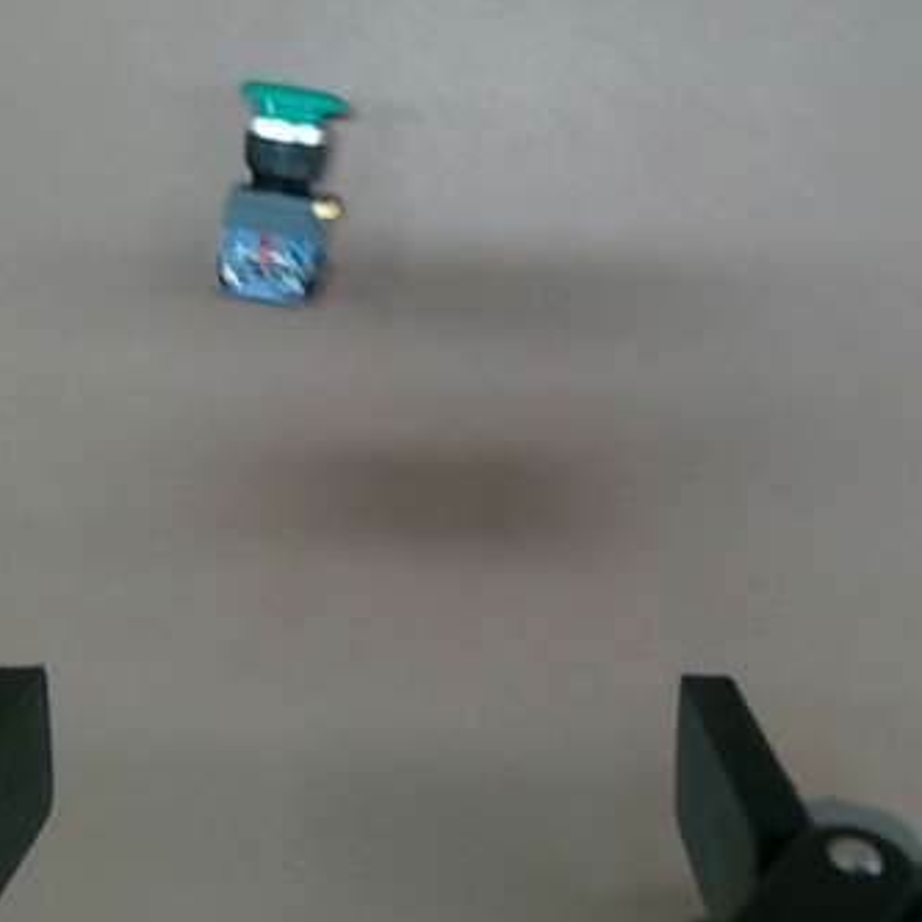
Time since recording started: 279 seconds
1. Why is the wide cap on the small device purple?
It isn't purple; it's green.
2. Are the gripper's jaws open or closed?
Open.
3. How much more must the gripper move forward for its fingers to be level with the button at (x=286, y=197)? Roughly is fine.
23 cm from the fingertips.
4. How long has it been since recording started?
It has been 279 seconds since recording started.
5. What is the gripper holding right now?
Nothing.
